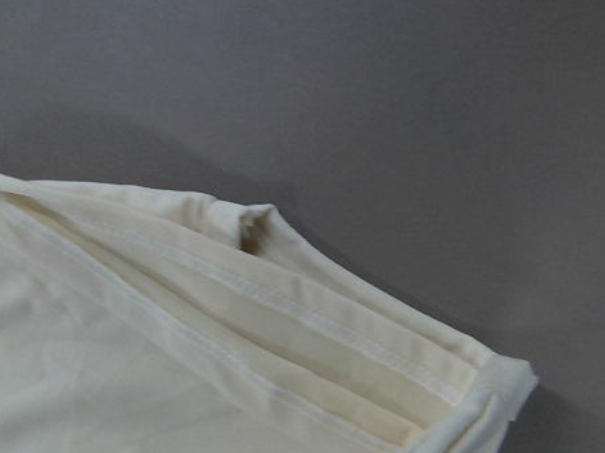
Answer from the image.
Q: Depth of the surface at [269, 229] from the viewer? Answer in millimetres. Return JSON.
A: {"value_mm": 271}
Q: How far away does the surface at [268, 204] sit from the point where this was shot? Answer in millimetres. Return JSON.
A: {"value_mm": 271}
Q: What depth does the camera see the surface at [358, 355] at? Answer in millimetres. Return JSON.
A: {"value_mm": 262}
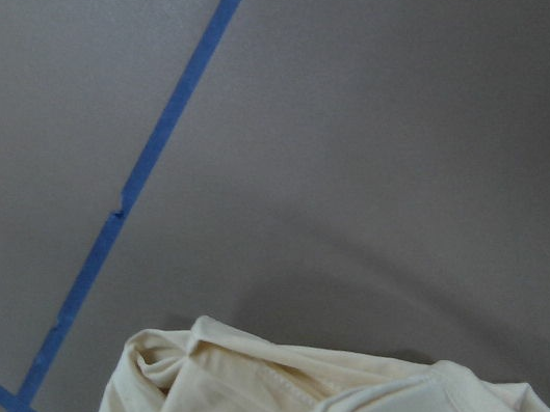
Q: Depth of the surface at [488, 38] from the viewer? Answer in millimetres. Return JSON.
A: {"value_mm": 231}
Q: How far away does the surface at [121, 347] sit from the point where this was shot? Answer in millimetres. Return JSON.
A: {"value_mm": 254}
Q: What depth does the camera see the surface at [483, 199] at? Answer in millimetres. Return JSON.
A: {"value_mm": 229}
